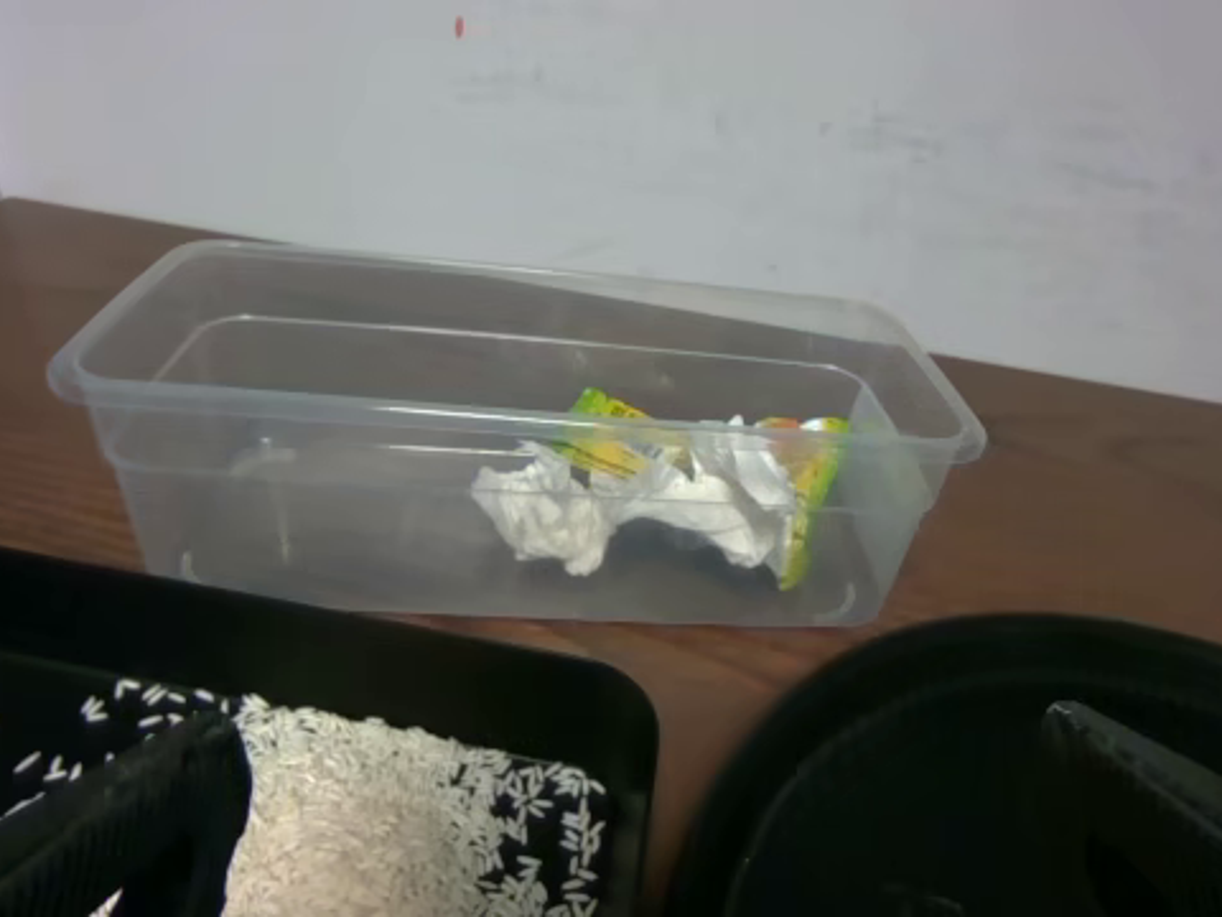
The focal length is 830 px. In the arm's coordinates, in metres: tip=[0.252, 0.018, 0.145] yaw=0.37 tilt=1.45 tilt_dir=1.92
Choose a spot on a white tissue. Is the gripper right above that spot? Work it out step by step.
White tissue: at (581, 497)
Going straight down, the gripper lands: below the picture
Error right in the picture ≈ -0.004 m
Error up in the picture ≈ 0.180 m
Picture right, in the arm's axes = (cos(yaw), sin(yaw)) = (cos(0.37), sin(0.37)) = (0.932, 0.362)
Picture up, in the arm's axes = (-sin(yaw), cos(yaw)) = (-0.362, 0.932)
Move = error right · picture right + error up · picture up = -0.004 · (0.932, 0.362) + 0.180 · (-0.362, 0.932) = (-0.069, 0.166) m
Target = tip + move = (0.252, 0.018) + (-0.069, 0.166) = (0.183, 0.184) m
Length of the move = √((-0.069)² + 0.166²) = 0.180 m
Lined up (within 0.02 m)? 0.180 ≥ 0.02, so no
